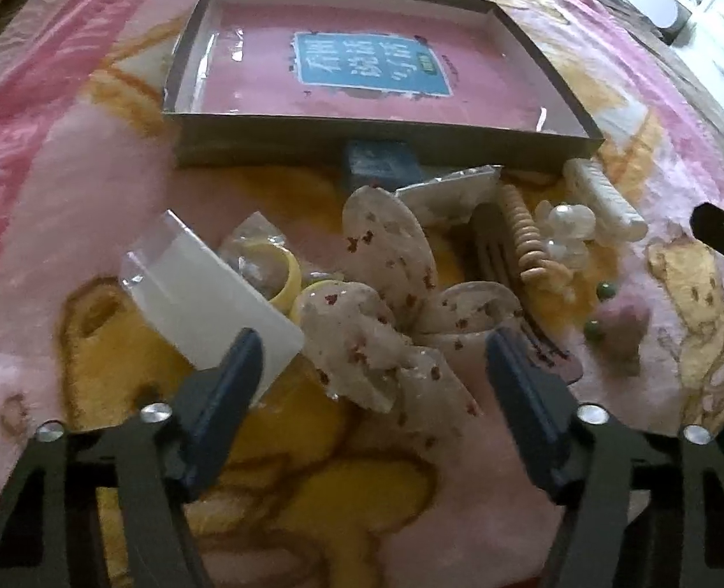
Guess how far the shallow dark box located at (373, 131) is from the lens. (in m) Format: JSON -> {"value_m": 0.197}
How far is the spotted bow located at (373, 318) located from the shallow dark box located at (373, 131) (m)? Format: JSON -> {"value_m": 0.113}
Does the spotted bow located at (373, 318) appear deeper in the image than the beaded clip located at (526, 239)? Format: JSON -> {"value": false}
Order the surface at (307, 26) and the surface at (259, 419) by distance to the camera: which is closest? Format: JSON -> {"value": "surface at (259, 419)"}
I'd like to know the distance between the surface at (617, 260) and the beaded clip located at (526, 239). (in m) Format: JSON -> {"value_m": 0.099}
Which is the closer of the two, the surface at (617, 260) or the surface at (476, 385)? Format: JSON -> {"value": "surface at (476, 385)"}
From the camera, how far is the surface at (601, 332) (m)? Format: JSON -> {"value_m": 0.192}
